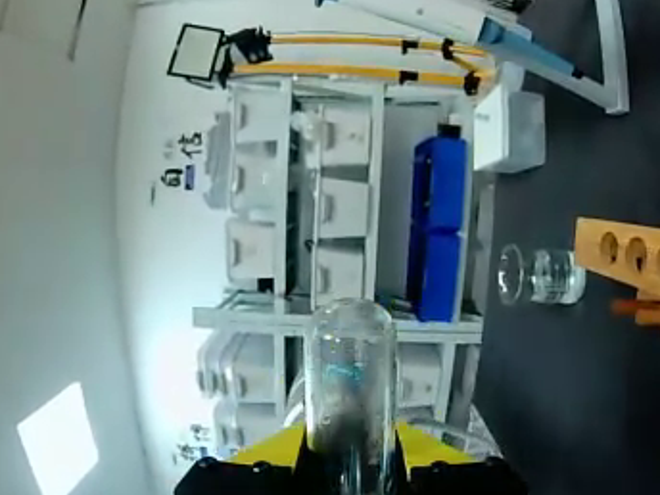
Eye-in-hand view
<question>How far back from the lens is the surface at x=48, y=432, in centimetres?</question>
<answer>Approx. 166.0 cm</answer>
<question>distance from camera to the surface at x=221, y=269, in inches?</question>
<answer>Approx. 97.2 in</answer>
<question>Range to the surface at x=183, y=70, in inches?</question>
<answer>Approx. 59.9 in</answer>
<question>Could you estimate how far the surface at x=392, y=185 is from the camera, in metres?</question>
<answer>Approx. 2.336 m</answer>
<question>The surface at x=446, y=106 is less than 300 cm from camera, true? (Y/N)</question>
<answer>Y</answer>
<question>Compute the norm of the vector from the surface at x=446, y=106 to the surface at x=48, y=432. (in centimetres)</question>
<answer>Approx. 286.9 cm</answer>
